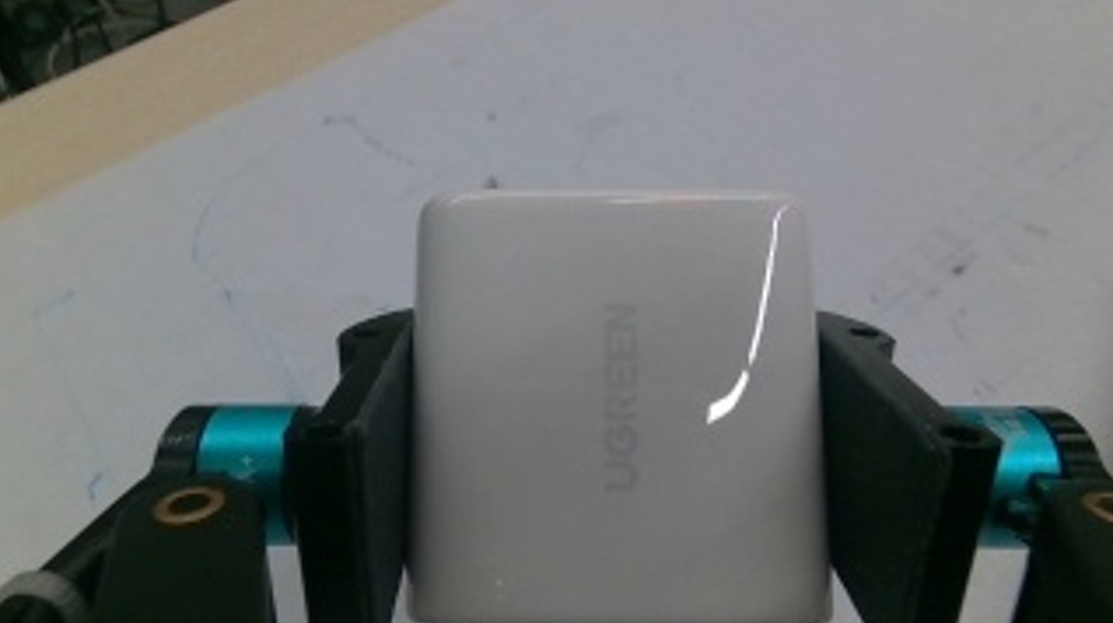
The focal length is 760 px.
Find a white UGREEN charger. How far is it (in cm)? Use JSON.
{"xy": [617, 509], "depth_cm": 9.0}
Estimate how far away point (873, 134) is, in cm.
26.3
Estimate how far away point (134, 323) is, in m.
0.23
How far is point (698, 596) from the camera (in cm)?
8.9
